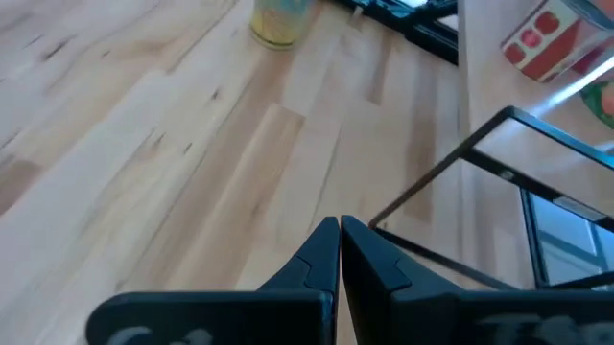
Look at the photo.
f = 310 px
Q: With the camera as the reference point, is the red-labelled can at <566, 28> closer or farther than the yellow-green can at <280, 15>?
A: closer
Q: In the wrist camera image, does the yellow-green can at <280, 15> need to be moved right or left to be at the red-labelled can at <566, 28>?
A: right
